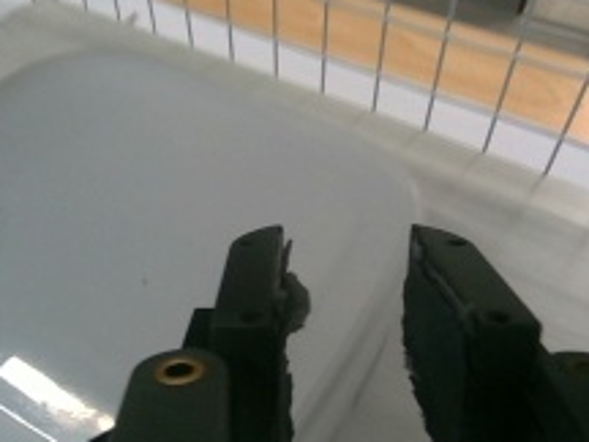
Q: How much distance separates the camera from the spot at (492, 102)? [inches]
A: 12.3 inches.
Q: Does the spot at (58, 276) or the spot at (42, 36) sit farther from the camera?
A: The spot at (42, 36).
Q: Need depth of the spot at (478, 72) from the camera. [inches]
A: 13.0 inches.
